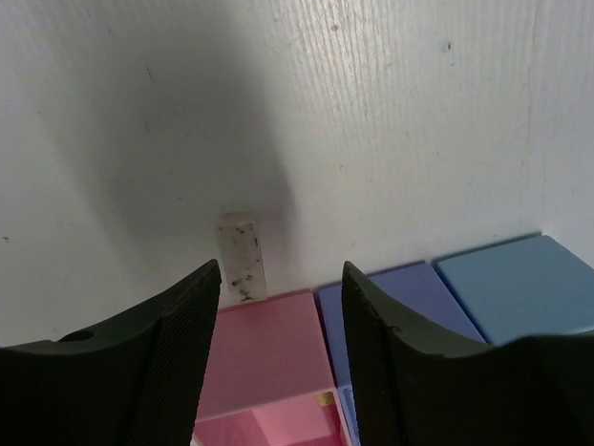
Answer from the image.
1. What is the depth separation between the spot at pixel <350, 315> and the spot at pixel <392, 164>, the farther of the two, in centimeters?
7.4 centimetres
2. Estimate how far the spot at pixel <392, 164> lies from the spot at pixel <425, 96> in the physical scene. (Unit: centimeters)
3.7 centimetres
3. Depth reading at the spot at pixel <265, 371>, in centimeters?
18.7 centimetres
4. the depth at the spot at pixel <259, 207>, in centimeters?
20.2 centimetres
